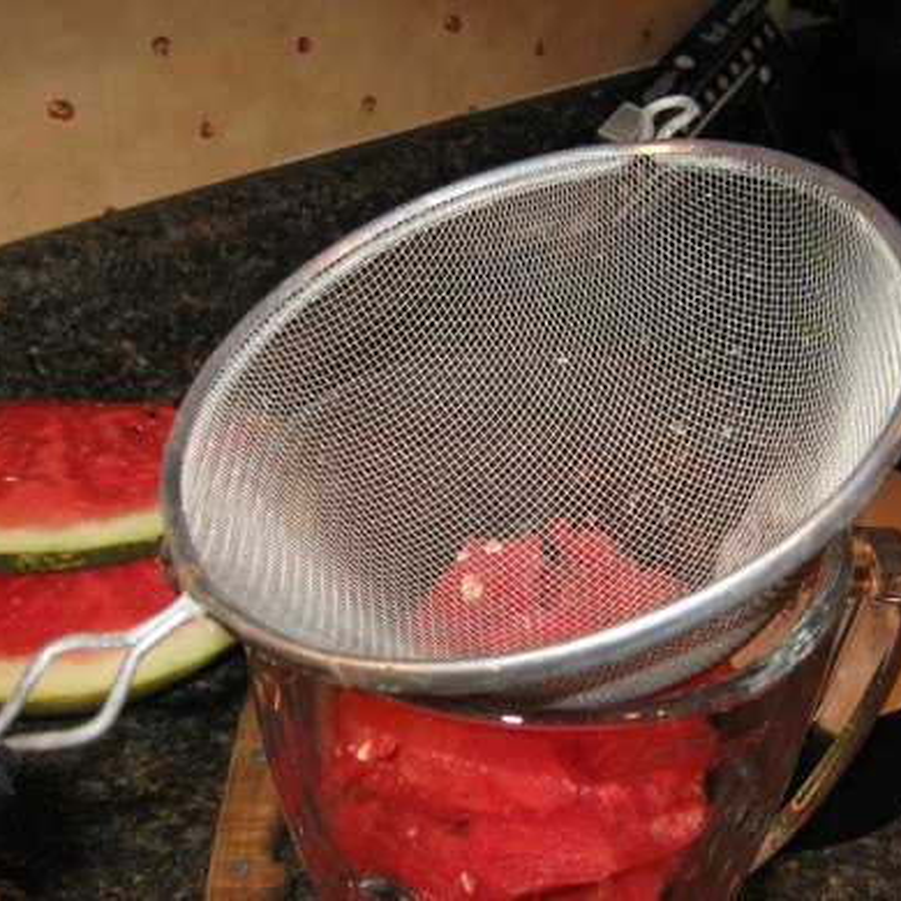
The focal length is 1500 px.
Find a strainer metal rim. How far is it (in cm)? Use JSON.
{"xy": [641, 624], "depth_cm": 31.7}
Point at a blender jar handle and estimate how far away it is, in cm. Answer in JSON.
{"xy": [860, 664], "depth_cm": 39.3}
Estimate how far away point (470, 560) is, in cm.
43.6
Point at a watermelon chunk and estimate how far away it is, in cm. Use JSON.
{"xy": [534, 592], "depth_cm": 42.1}
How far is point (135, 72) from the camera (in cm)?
49.5
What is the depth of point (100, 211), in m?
0.516
